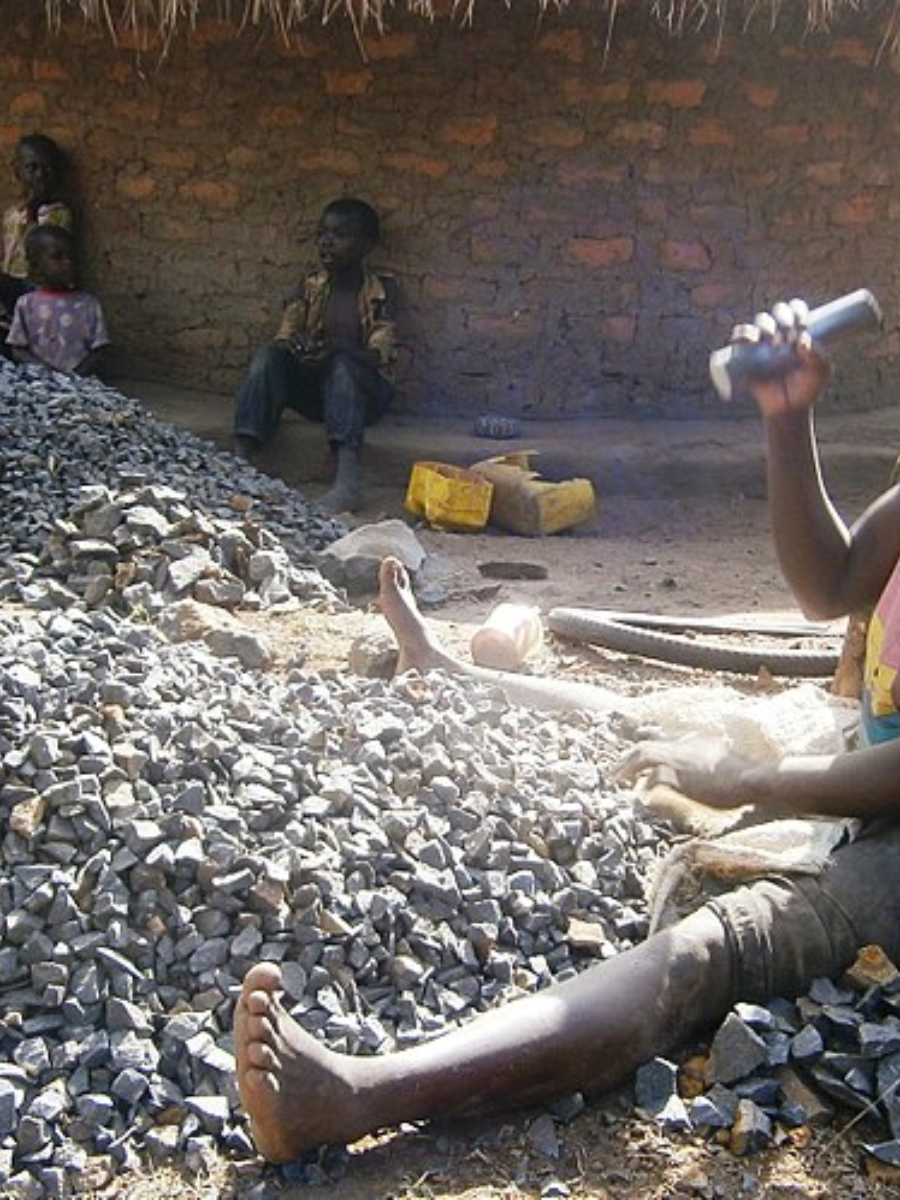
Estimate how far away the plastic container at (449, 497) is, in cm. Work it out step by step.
Opposite edges: (404, 498), (492, 498)
Actual size: about 34.8 cm
Apparent size = 492 - 404 = 88 px
Focal length: about 1540 px
Depth = focal length * actual size / apparent size = 1540 * 34.8 / 88 = 609.0 cm
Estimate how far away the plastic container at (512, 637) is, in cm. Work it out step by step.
Opposite edges: (470, 639), (545, 639)
Actual size: about 20.0 cm
Apparent size = 545 - 470 = 75 px
Depth = focal length * actual size / apparent size = 1540 * 20.0 / 75 = 410.7 cm
